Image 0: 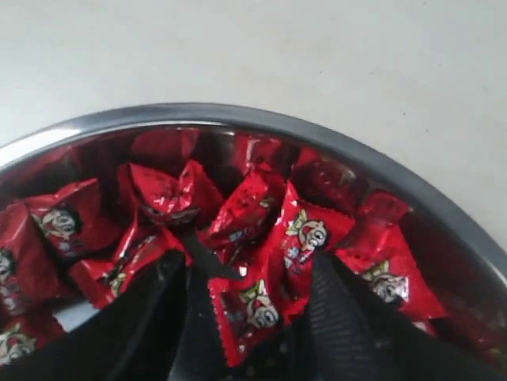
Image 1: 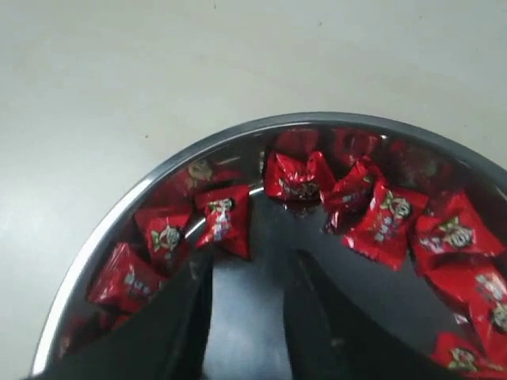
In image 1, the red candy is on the right.
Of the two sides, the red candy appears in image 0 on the left.
